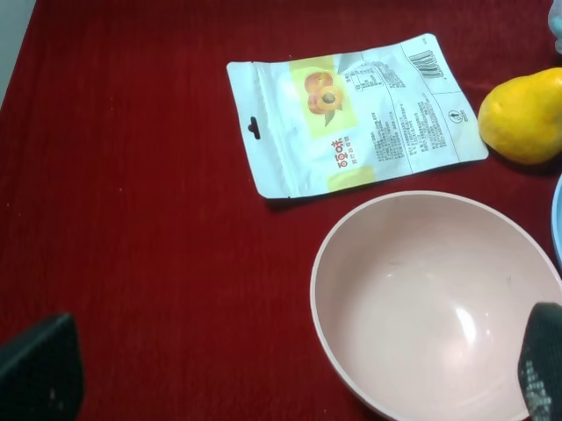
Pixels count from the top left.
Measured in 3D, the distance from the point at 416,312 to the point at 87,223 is 25 cm.
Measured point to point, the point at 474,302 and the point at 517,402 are 8 cm apart.
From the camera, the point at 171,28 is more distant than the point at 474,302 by 16 cm.
